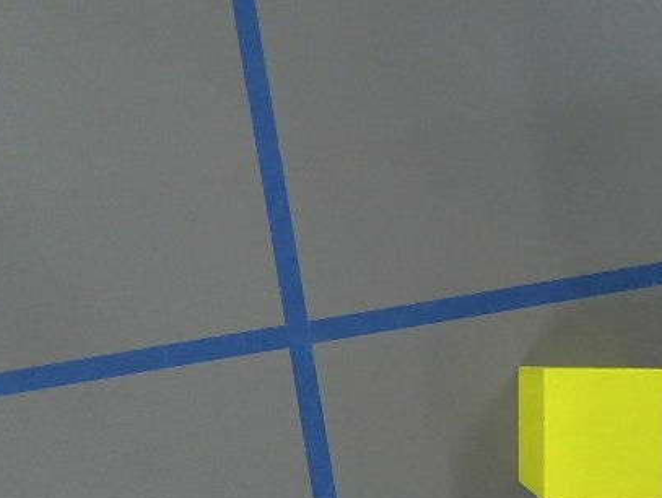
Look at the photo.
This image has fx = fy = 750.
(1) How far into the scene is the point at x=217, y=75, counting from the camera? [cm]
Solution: 34.2 cm
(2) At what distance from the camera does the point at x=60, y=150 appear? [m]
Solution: 0.342 m
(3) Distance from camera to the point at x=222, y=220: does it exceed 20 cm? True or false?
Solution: true
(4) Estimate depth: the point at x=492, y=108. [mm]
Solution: 336 mm
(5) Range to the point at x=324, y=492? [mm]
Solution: 322 mm
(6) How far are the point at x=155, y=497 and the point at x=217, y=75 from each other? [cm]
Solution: 18.5 cm
